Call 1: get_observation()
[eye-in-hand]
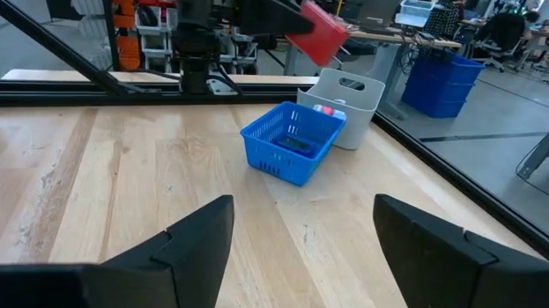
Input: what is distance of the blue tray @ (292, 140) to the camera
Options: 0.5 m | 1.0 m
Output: 0.5 m
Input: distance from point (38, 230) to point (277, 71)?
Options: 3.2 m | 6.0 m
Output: 3.2 m
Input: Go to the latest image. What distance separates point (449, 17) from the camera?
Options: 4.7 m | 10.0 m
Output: 4.7 m
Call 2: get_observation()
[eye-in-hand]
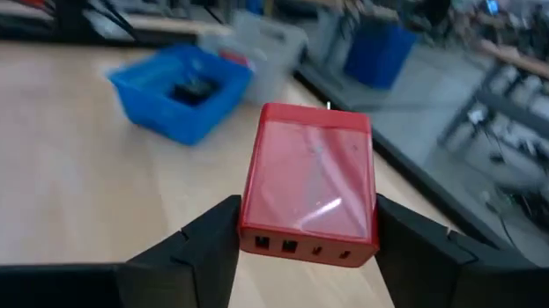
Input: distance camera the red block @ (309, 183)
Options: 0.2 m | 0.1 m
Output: 0.1 m
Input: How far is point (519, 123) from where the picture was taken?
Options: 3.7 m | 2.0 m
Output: 2.0 m
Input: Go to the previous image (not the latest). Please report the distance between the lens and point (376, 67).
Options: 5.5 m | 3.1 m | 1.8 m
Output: 3.1 m
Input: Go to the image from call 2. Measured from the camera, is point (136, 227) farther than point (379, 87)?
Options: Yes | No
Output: No
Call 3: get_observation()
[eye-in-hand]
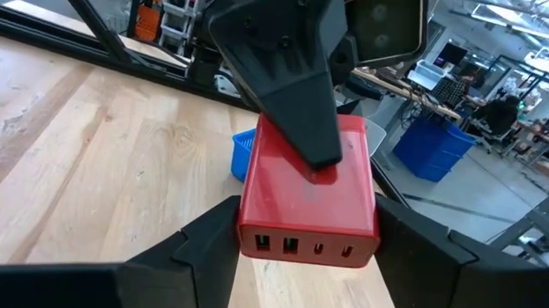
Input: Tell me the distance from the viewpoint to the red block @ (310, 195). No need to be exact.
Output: 0.1 m
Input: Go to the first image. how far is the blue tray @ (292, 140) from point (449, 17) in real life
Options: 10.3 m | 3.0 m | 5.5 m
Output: 5.5 m
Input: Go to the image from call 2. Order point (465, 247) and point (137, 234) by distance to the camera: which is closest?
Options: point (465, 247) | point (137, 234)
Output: point (465, 247)
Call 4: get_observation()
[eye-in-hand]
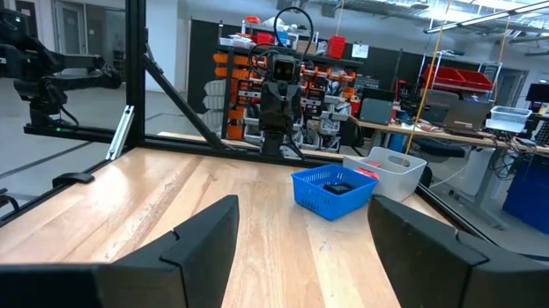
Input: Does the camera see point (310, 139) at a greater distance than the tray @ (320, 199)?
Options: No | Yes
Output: Yes
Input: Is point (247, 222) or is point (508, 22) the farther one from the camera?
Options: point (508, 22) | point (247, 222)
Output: point (508, 22)
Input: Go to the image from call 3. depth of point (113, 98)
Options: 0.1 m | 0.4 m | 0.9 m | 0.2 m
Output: 0.4 m
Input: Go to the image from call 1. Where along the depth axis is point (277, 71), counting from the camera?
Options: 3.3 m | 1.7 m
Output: 3.3 m
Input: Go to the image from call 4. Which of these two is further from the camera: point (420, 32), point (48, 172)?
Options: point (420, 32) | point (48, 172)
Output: point (420, 32)
